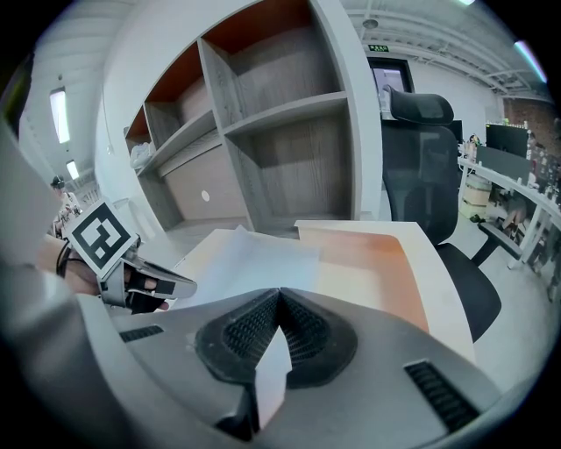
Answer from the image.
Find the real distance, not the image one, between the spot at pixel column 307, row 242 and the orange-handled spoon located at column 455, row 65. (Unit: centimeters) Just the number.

Orange-handled spoon not found.

Please report the distance between the lens and the spot at pixel column 266, row 267. (Unit: centimeters) Just the number.

25.7

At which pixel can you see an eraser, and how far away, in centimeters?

Not in the image.

Say the depth of the spot at pixel column 196, row 231. (Unit: centimeters) Just the number.

49.6

Can you tell how far the sheet located at column 249, row 259 is from the camera, in centimeters? Just the number.

28.2

